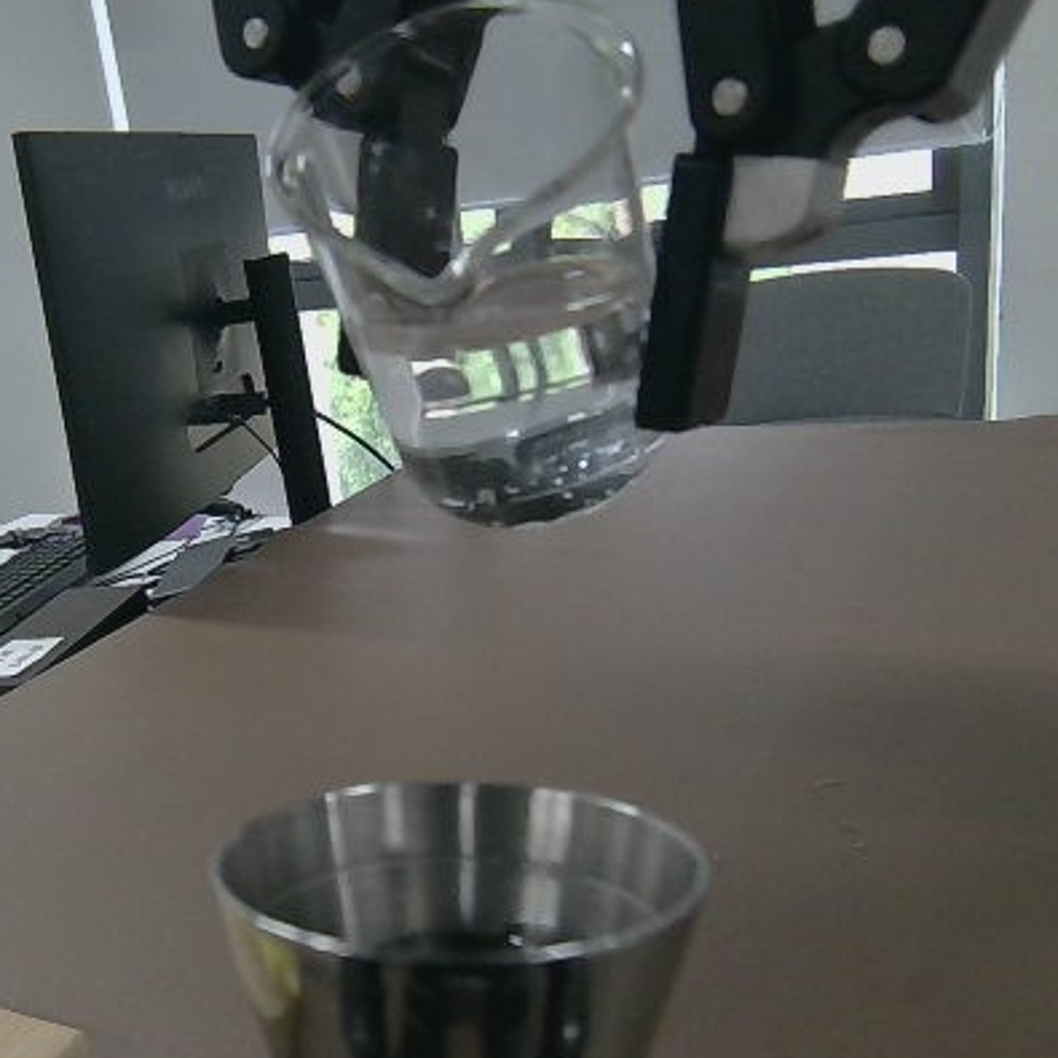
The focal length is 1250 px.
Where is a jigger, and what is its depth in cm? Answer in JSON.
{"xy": [392, 882], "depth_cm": 13.9}
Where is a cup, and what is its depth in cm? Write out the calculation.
Pixel: (451, 164)
Endpoints: (324, 273), (650, 251)
Span in pixels = √((650 − 324)² + (273 − 251)²) = 327 px
Physical span ≈ 4.5 cm
Distance = focal length × physical span / span in pixels = 1250 × 4.5 / 327 = 17.2 cm
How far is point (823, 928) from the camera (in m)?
0.464
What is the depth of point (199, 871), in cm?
56.5
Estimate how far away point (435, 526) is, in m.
1.060
